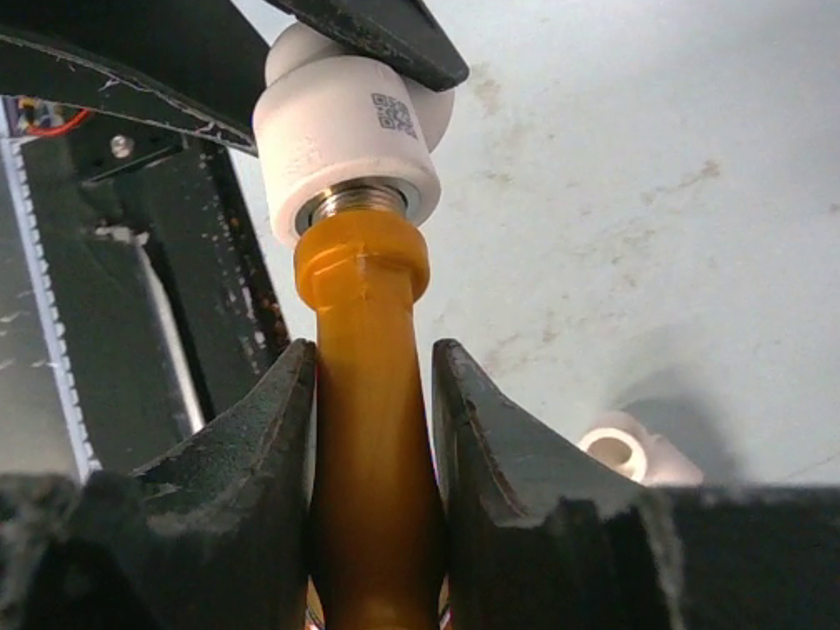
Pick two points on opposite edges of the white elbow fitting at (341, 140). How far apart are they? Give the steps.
Physical span: about 3.9 cm
Opposite edges: (253, 129), (428, 152)
Span in pixels = sqrt((428 - 253)^2 + (152 - 129)^2) = 177 px
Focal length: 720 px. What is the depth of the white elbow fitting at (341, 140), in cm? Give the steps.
Distance = focal length * physical span / span in pixels = 720 * 3.9 / 177 = 15.9 cm
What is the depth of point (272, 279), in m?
0.436
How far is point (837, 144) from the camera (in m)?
0.414
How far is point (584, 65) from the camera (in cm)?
44.3
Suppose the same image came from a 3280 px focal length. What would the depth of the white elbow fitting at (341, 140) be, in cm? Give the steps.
Distance = focal length * physical span / span in pixels = 3280 * 3.9 / 177 = 72.3 cm
